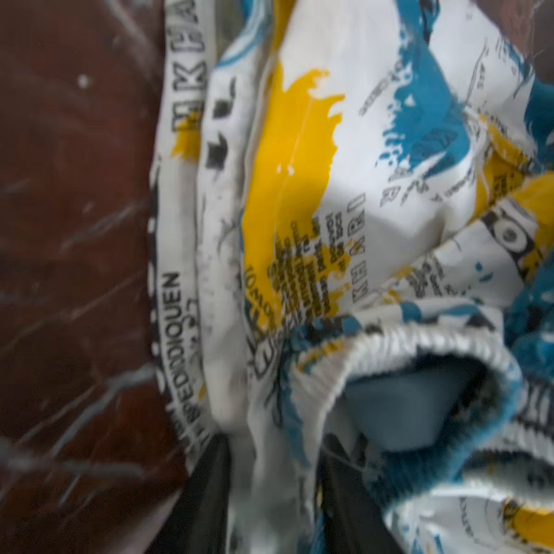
Along the approach direction, how far must the gripper still advance to reach the printed cloth at (405,206) (inches)?
Answer:
2.0 inches
does the gripper's pointing line pass within 1.5 inches of the printed cloth at (405,206)
Answer:
No
